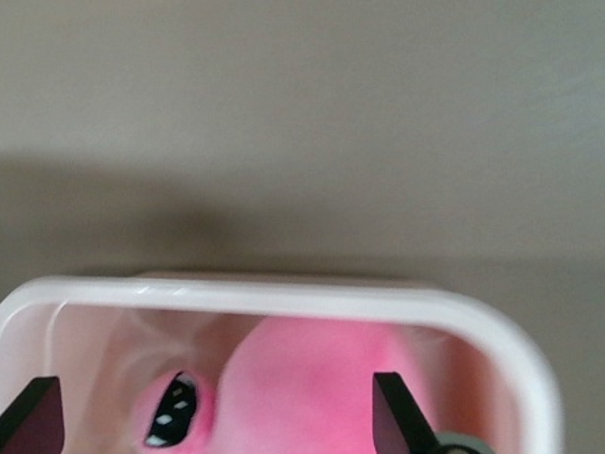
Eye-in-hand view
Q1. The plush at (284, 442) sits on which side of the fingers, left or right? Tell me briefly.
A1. Easy: right.

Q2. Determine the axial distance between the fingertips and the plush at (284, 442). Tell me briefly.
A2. The plush at (284, 442): 4.3 in.

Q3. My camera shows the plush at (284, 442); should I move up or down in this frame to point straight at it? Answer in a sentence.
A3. It's down.

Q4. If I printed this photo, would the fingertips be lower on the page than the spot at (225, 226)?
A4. Yes.

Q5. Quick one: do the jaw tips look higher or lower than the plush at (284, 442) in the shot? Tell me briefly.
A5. In the shot, the jaw tips appear higher than the plush at (284, 442).

